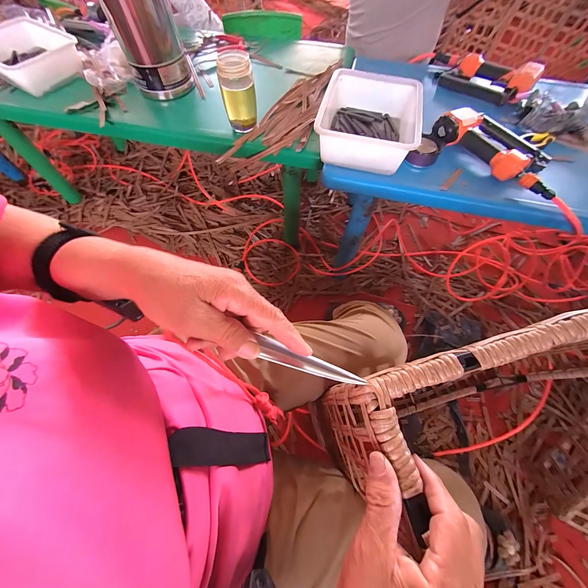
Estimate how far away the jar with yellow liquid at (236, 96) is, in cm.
59.8
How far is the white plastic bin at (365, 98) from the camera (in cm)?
59.5
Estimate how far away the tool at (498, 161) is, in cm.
56.7
